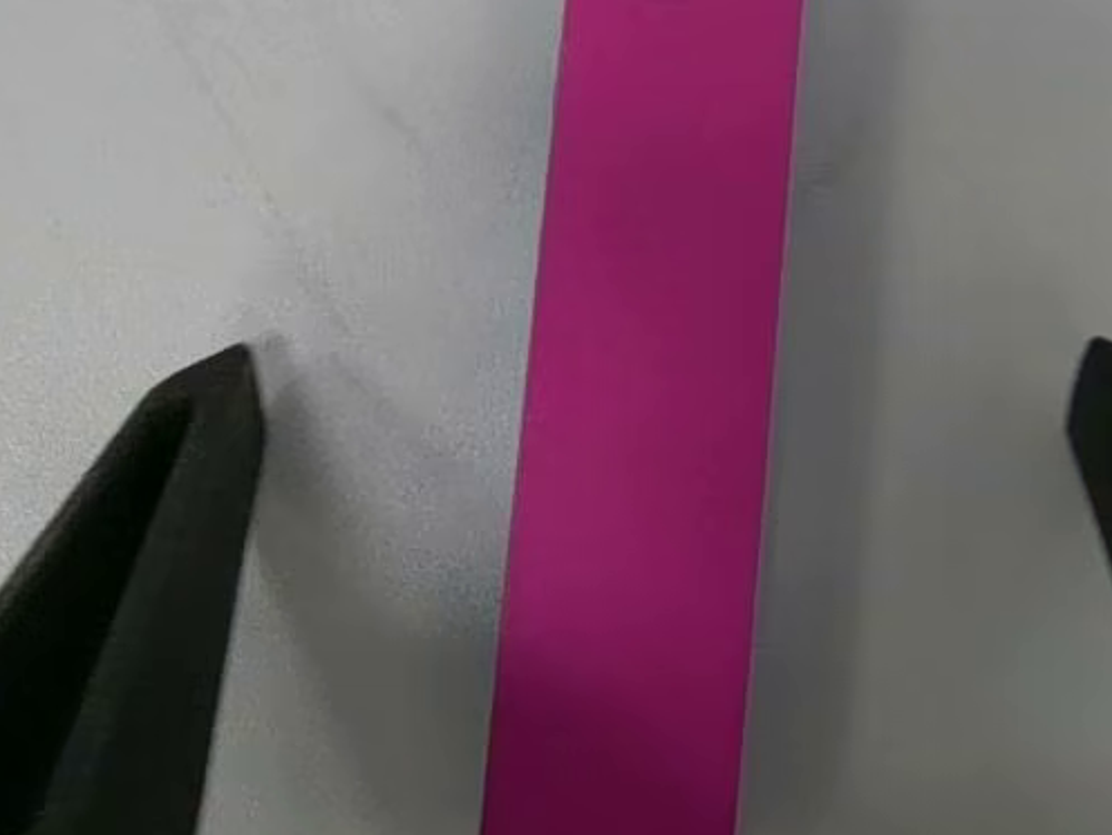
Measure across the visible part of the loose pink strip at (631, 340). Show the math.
Actual size ≈ 1.9 cm
Edge pixels: (530, 331), (777, 354)
Apparent size = sqrt((777 - 530)^2 + (354 - 331)^2) = 248 px
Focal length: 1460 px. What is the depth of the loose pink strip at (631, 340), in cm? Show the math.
Distance = focal length * actual size / apparent size = 1460 * 1.9 / 248 = 11.2 cm
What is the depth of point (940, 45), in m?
0.14
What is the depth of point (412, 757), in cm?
12.6
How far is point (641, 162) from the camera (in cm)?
11.4
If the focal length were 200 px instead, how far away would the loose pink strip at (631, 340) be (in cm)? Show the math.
Distance = focal length * actual size / apparent size = 200 * 1.9 / 248 = 1.5 cm
